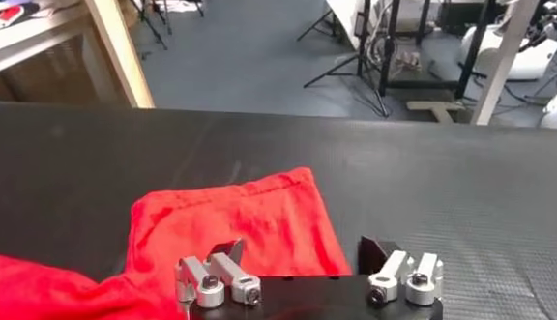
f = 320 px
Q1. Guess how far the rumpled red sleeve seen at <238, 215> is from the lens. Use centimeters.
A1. 23.8 centimeters

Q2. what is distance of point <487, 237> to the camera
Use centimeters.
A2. 21.7 centimeters

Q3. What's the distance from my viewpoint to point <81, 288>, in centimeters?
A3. 19.2 centimeters

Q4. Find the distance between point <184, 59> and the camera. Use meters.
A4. 2.763 meters

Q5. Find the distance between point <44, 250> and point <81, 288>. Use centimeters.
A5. 6.5 centimeters

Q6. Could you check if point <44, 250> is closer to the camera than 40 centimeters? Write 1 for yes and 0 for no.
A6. 1

